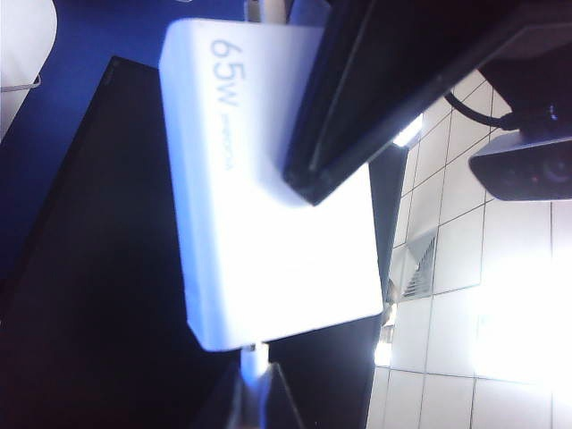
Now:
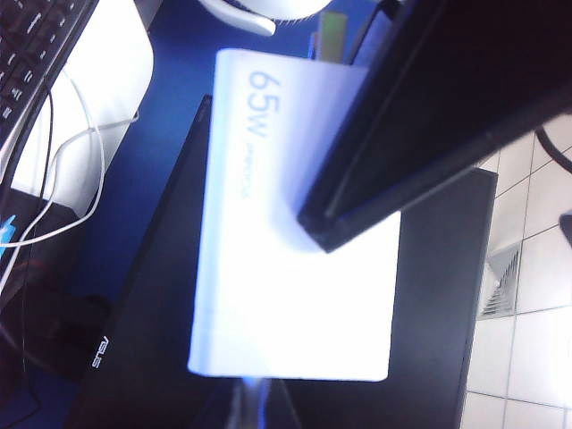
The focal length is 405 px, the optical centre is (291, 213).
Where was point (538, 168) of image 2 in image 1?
[451, 160]
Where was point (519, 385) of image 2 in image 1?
[436, 360]
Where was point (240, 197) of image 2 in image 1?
moved
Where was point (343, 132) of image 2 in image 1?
moved
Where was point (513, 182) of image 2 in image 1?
[428, 175]
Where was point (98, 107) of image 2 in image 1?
out of view
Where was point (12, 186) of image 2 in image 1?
out of view
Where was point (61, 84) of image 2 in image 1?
out of view
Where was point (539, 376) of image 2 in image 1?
[453, 351]
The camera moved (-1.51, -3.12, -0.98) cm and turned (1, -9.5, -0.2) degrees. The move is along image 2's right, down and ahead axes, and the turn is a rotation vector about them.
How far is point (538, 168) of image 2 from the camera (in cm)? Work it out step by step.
Same point in image 1: (451, 160)
Lens distortion: small
With the camera's turn undone = (451, 160) rotated by (-1, 9.5, 0.2) degrees = (535, 164)
Parallax in y = 164 - 168 = -4 px, too small to triangulate
Estimated depth ≈ 293.8 cm
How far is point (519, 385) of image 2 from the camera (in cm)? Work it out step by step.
Same point in image 1: (436, 360)
Lens distortion: small
With the camera's turn undone = (436, 360) rotated by (-1, 9.5, 0.2) degrees = (518, 381)
Parallax in y = 381 - 385 = -4 px, too small to triangulate
Estimated depth ≈ 244.4 cm
